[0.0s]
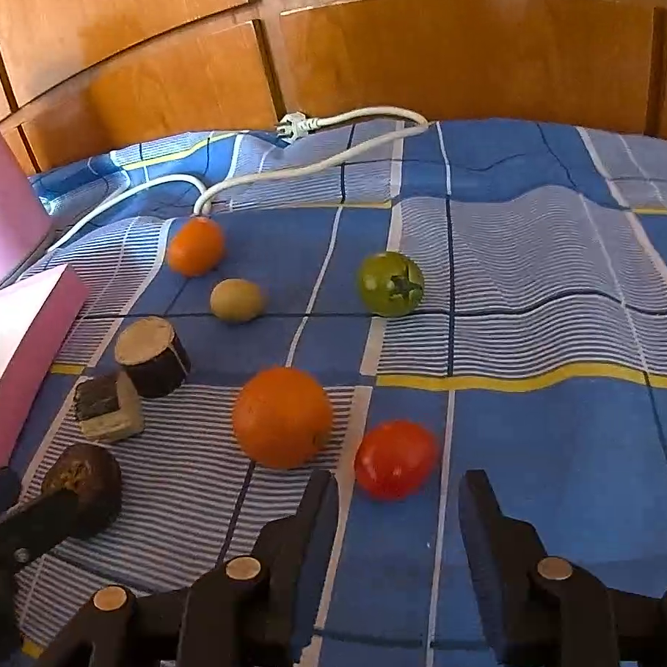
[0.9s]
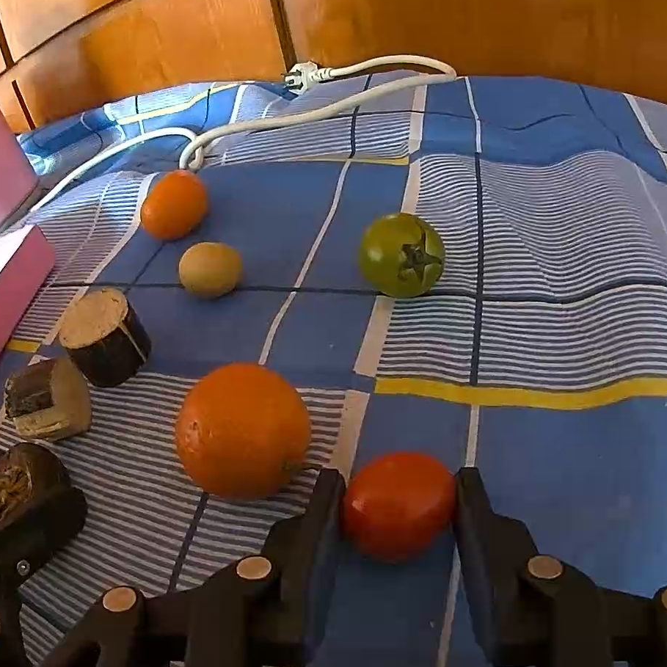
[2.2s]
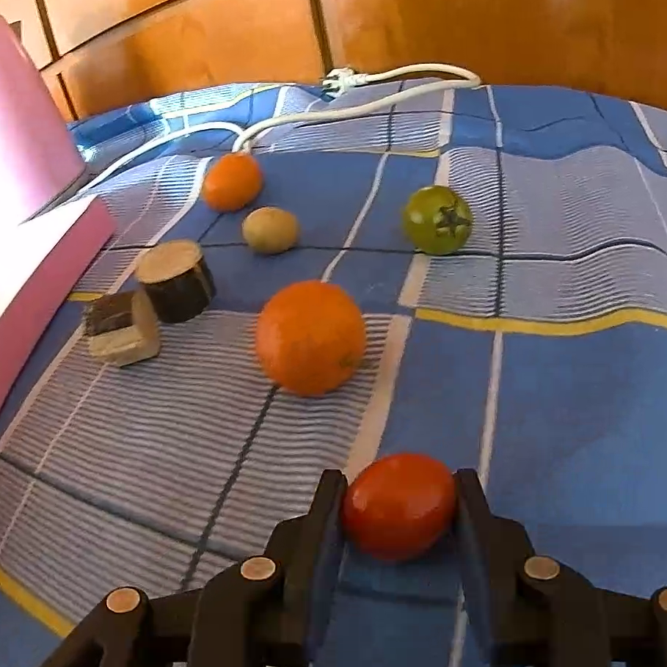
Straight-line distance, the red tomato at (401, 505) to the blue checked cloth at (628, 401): 3.6 inches.
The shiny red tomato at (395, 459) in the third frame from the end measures 1.0 inches across.
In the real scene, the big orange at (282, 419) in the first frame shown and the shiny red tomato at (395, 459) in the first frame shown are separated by 1.7 inches, point to point.
